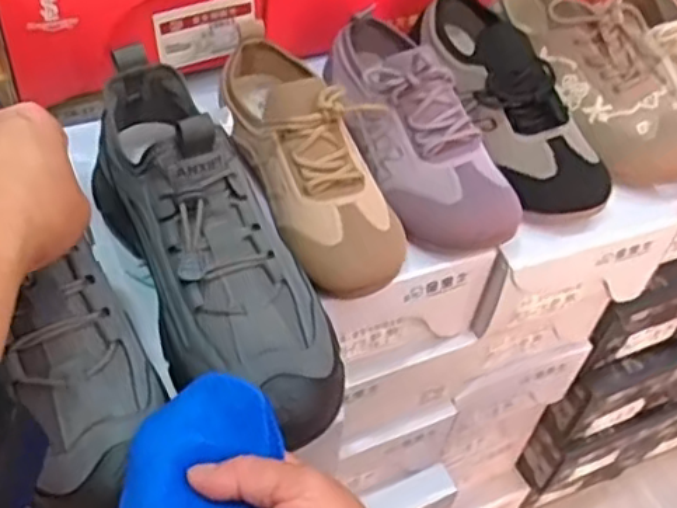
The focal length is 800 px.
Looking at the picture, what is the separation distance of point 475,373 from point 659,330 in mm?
226

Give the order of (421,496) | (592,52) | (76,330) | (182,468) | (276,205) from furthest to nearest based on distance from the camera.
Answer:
(421,496) → (592,52) → (276,205) → (76,330) → (182,468)

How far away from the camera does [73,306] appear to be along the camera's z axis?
1.394 feet

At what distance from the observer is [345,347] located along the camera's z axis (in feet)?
2.00

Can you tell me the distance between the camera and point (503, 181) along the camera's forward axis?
1.878ft

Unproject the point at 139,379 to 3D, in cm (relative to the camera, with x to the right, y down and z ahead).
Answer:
(-10.9, 6.9, 43.7)

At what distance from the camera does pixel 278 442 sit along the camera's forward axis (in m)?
0.40

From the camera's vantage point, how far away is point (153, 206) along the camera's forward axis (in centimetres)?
47.0

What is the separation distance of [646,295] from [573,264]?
16.6 cm

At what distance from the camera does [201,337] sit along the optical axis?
45.4cm

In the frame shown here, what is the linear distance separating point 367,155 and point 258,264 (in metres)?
0.17

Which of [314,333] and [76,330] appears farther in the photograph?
[314,333]

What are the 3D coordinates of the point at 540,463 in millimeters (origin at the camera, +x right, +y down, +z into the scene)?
(236, 245, 950)

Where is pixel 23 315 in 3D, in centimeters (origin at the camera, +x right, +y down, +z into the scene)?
(-16.4, 3.2, 41.3)

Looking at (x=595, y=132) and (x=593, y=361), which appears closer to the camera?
(x=595, y=132)

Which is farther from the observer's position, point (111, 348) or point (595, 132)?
point (595, 132)

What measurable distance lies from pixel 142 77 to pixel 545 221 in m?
0.31

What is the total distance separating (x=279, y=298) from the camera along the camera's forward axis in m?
0.47

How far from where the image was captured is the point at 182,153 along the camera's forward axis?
454 millimetres

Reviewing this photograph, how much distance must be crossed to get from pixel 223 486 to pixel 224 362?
0.305 feet

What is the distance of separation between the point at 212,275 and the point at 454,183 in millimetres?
196

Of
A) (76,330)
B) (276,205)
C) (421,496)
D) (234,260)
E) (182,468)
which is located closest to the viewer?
(182,468)

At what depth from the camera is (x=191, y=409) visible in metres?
0.40
